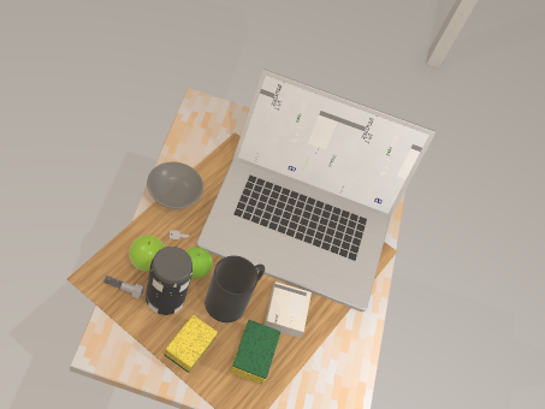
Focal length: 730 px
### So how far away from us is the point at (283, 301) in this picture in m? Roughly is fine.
1.4

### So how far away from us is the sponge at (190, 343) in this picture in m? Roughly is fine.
1.3

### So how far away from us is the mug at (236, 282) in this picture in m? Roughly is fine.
1.4

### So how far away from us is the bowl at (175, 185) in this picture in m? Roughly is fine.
1.5

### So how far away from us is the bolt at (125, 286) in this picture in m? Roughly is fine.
1.3

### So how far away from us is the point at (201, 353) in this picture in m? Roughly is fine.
1.3

